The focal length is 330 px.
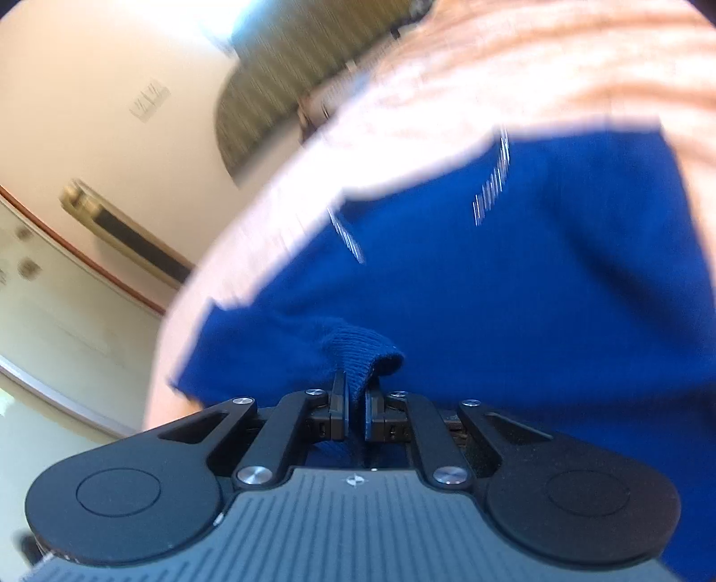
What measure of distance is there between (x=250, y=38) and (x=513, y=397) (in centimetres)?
151.7

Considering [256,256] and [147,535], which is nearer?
[147,535]

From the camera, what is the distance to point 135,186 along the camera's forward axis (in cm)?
117.8

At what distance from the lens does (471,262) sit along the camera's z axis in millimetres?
195

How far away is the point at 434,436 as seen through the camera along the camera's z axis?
0.234 feet

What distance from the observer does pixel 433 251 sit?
0.22 m

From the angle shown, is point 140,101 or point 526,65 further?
point 140,101

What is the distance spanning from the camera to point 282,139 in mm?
1322

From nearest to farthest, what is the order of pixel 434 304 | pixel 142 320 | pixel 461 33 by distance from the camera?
pixel 434 304, pixel 461 33, pixel 142 320

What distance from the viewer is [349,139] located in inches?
18.28

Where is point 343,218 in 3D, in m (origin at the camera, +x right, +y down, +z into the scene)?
(-0.008, -0.080, 0.317)

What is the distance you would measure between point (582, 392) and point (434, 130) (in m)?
0.30

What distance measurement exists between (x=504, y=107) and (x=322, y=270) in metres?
0.23

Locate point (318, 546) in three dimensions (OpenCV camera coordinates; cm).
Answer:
(-0.5, 3.7, 4.0)

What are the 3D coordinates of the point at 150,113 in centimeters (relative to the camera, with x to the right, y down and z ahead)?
(-85.6, -79.4, 105.6)

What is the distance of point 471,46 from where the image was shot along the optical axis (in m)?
0.37

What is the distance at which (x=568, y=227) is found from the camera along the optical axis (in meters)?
0.15

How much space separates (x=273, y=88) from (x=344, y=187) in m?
1.13

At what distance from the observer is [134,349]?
117.0 centimetres

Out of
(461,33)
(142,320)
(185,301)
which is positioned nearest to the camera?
(461,33)

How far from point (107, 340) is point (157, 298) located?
1.365ft

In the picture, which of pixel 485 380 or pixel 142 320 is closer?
pixel 485 380

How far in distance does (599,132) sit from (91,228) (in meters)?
1.42
